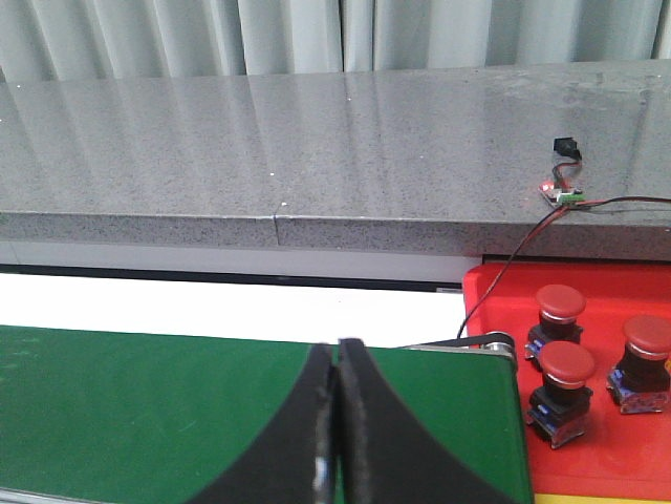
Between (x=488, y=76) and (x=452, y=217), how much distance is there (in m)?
0.540

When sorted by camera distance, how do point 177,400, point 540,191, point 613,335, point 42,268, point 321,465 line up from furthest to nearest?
point 42,268 → point 540,191 → point 613,335 → point 177,400 → point 321,465

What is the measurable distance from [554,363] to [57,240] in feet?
1.842

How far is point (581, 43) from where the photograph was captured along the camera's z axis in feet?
3.418

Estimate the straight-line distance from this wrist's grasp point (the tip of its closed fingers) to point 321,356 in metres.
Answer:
0.016

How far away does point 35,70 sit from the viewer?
1190 millimetres

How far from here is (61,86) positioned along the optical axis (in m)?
1.129

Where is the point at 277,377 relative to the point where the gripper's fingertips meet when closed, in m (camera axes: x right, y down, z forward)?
(-0.044, 0.071, 0.270)

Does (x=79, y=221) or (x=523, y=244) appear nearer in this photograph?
(x=523, y=244)

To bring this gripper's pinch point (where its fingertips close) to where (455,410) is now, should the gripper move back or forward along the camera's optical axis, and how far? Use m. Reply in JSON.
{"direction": "forward", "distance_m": 0.231}

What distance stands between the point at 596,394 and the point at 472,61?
0.784 m

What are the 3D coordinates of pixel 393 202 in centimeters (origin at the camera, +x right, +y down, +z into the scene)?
(6.6, -4.1, 55.4)

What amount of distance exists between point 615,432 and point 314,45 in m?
0.886

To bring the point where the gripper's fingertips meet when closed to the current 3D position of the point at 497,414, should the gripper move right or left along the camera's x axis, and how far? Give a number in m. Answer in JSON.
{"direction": "right", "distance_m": 0.105}

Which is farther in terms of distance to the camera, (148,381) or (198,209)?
(198,209)

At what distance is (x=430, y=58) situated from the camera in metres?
1.074

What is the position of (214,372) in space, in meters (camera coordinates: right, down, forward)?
(-0.090, 0.101, 0.397)

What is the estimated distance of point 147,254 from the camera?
0.627 m

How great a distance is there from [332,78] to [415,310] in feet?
2.056

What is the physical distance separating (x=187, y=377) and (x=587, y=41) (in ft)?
3.356

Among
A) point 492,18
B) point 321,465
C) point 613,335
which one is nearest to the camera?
point 321,465

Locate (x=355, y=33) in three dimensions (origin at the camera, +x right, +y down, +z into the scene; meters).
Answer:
(0.046, -0.408, 1.024)

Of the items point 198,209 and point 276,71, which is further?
point 276,71

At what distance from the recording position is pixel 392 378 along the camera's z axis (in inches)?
14.78

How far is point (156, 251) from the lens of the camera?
0.620 m

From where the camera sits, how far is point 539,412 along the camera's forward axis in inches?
15.35

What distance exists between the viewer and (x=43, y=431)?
1.193ft
